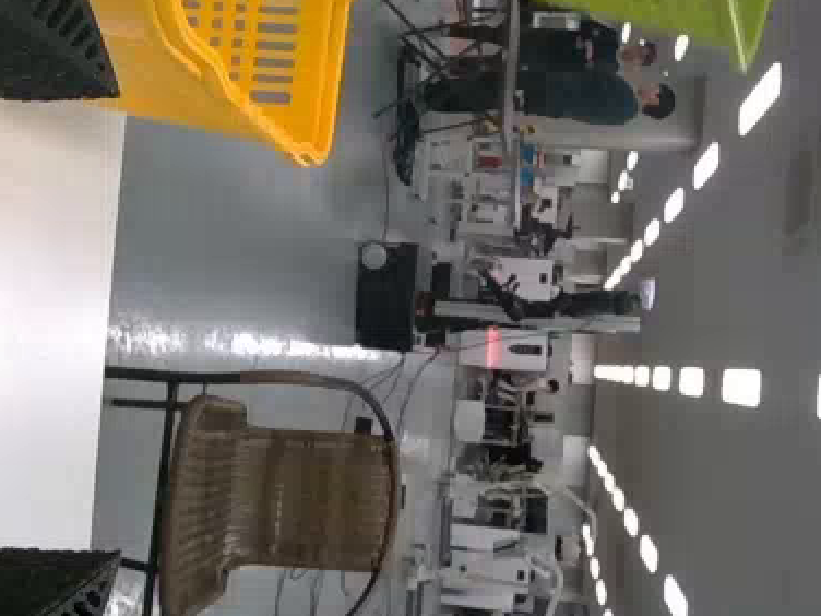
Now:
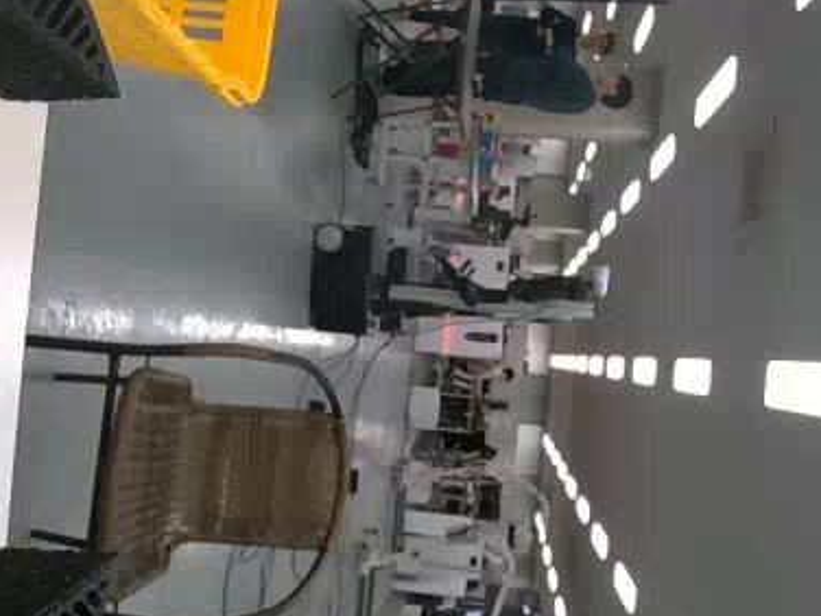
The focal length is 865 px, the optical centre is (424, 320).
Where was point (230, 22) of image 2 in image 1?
[297, 86]
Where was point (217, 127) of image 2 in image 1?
[264, 152]
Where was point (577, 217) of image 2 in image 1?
[620, 226]
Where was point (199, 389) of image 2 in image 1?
[253, 415]
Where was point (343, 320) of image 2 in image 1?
[389, 336]
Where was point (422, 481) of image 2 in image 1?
[468, 495]
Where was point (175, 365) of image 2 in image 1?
[231, 392]
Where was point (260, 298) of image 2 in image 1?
[307, 316]
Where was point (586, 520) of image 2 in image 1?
[634, 533]
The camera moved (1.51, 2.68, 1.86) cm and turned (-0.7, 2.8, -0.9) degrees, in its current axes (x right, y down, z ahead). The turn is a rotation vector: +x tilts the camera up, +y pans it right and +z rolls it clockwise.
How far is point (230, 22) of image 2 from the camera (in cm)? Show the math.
In image 1: (297, 86)
Lens distortion: small
Without the rotation = (297, 86) rotated by (0.7, -2.8, 0.9) degrees = (257, 70)
Parallax in y = 70 - 22 = 48 px
Pixels from centre = 70 - 320 = -250 px
Depth = (focal length · move down - pixels from centre · move ahead) / parallax = (865 · 2.68 - (-250) · 1.86) / 48 = (2318.2 - (-465)) / 48 = 2783.2 / 48 = 58.0 cm
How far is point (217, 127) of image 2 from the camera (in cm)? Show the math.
In image 1: (264, 152)
Lens distortion: small
Without the rotation = (264, 152) rotated by (0.7, -2.8, 0.9) degrees = (222, 136)
Parallax in y = 136 - 127 = 9 px, too small to triangulate
Depth by eye ≈ 303.9 cm
